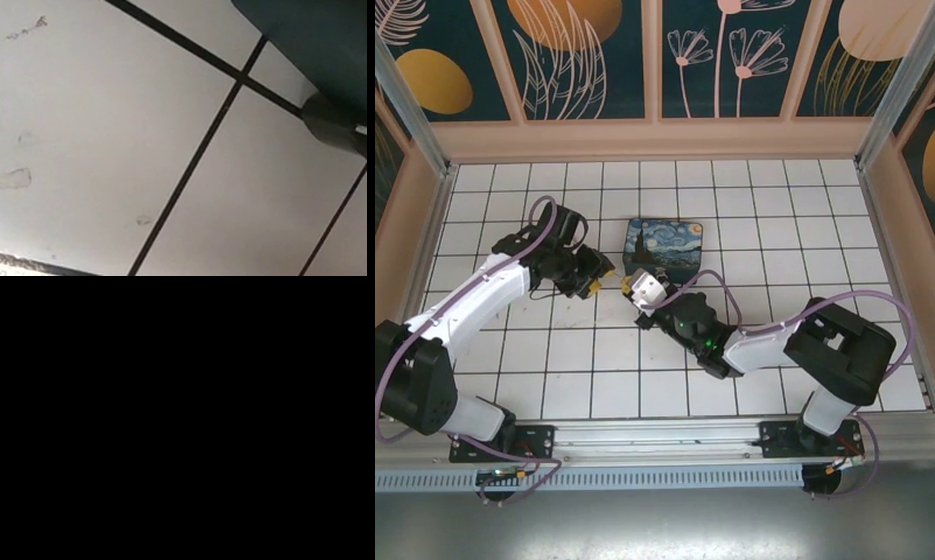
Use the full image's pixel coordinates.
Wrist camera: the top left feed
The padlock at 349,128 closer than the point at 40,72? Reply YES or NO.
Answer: NO
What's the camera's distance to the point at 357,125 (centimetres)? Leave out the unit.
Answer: 22.2
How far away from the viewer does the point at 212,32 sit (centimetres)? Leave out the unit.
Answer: 21.1
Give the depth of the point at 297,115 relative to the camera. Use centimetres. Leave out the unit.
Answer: 24.7
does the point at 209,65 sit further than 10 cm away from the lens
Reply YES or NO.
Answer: YES
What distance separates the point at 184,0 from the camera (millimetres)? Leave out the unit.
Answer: 202
